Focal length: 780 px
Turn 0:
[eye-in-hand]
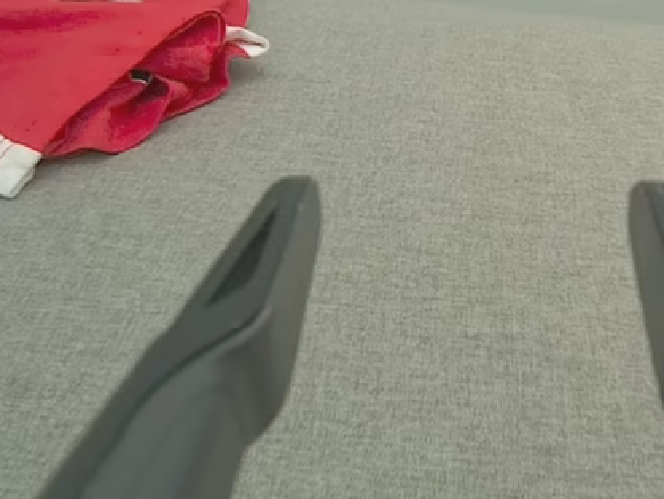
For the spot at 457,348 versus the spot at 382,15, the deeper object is the spot at 382,15.
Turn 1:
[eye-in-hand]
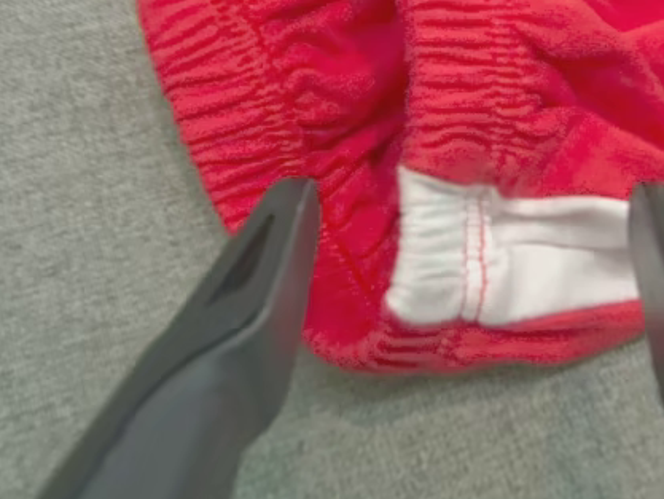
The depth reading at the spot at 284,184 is 10.0 cm.
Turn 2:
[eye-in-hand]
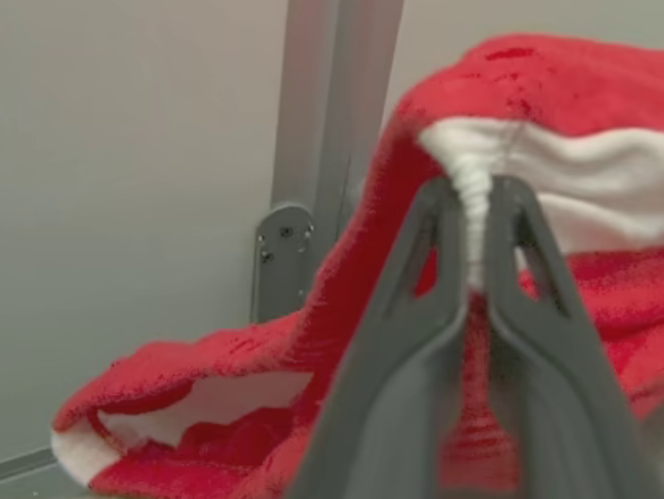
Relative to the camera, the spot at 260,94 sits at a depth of 41.1 cm.
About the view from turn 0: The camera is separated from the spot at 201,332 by 8.4 cm.
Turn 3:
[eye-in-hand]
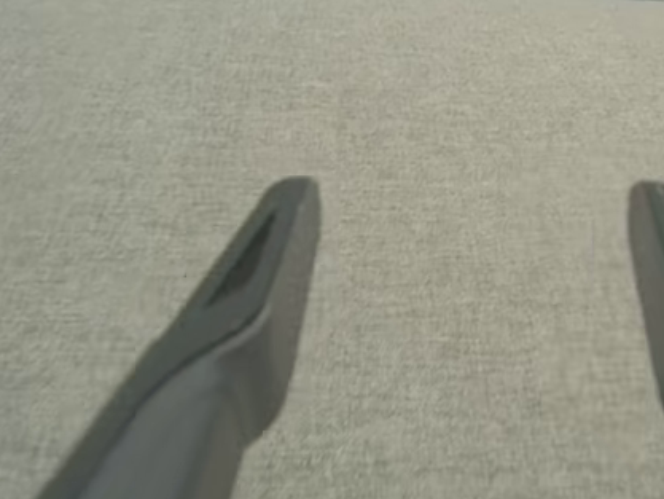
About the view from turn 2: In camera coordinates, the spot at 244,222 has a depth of 46.1 cm.
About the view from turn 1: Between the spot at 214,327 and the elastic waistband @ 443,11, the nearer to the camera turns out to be the spot at 214,327.
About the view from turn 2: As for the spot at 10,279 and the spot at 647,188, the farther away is the spot at 10,279.
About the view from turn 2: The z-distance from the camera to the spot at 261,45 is 39.3 cm.
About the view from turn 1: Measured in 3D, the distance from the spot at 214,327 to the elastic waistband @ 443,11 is 5.5 cm.
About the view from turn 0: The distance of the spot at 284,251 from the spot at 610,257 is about 20.9 cm.
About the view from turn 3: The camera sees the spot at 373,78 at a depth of 28.6 cm.
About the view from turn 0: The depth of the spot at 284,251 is 9.3 cm.
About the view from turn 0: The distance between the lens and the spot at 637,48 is 41.5 cm.
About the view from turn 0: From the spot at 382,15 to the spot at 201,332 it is 39.6 cm.
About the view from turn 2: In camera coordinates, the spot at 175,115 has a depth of 39.9 cm.
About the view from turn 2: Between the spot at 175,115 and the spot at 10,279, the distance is 12.2 cm.
